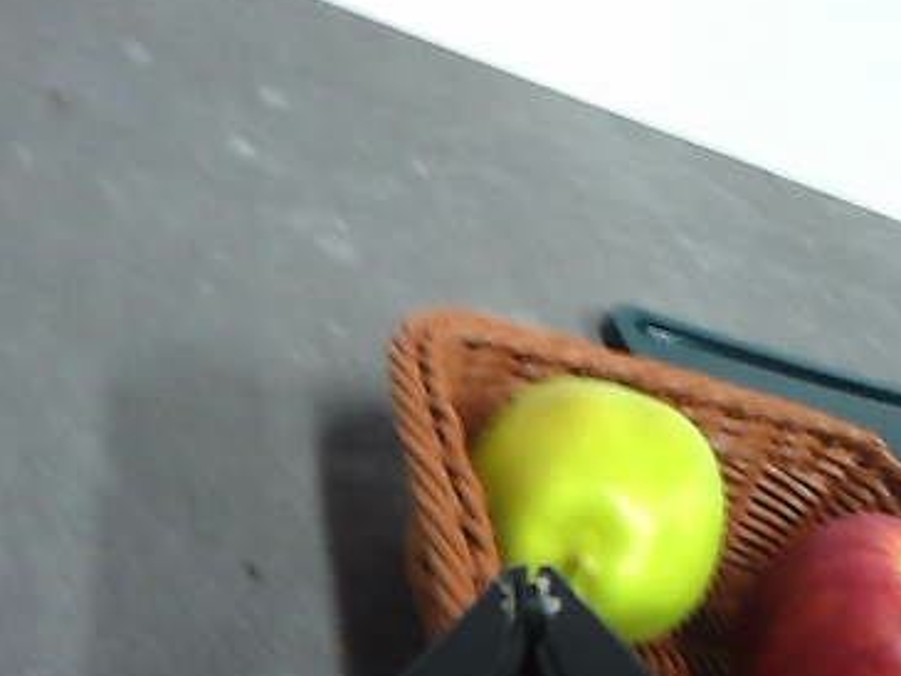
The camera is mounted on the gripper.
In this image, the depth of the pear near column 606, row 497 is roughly 27 cm.
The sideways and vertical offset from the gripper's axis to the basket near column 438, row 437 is 2 cm to the left and 4 cm down.
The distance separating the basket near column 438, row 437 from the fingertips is 15 cm.
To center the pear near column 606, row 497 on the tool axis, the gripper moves 2 cm to the right and 5 cm down.
